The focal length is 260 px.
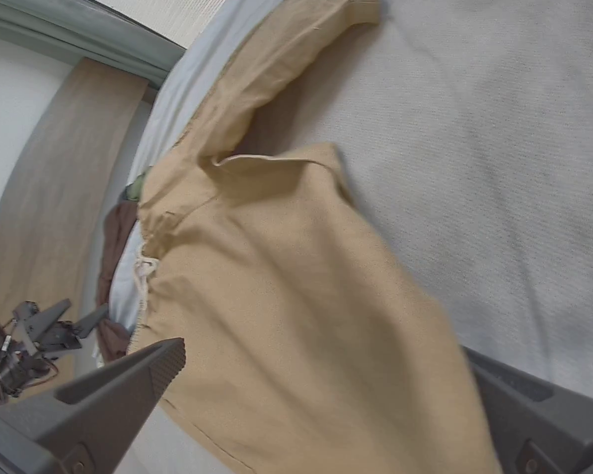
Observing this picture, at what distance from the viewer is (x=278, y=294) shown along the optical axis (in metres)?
0.156

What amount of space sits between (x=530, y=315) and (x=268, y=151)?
0.197 metres

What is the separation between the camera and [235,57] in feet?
1.073

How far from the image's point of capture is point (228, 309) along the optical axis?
0.621 feet

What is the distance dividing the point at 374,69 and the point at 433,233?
0.110m

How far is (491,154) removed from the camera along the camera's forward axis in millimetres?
83

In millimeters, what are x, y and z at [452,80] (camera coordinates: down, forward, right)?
(-74, 98, 75)

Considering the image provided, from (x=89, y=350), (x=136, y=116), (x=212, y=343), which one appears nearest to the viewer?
(x=212, y=343)

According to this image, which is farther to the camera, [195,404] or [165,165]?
[165,165]

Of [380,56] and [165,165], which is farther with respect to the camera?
[165,165]

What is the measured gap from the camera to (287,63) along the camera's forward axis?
15.3 cm

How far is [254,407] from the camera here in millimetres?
153

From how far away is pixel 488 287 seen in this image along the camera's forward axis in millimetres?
79

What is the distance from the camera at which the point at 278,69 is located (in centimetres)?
15.5

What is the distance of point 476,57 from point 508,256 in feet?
0.305

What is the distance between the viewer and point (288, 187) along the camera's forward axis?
15.6 centimetres

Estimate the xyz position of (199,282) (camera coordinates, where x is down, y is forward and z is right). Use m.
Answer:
(0.042, 0.226, -0.088)

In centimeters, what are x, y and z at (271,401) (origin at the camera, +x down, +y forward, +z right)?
(10.0, 14.4, -1.6)

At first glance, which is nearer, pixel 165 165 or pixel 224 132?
pixel 224 132

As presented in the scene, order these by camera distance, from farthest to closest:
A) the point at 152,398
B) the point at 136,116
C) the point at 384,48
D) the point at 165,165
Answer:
the point at 136,116
the point at 165,165
the point at 384,48
the point at 152,398

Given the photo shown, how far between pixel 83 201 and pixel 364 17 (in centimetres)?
111.9

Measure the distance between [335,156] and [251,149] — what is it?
4.32 inches

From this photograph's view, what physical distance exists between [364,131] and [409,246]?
72 millimetres
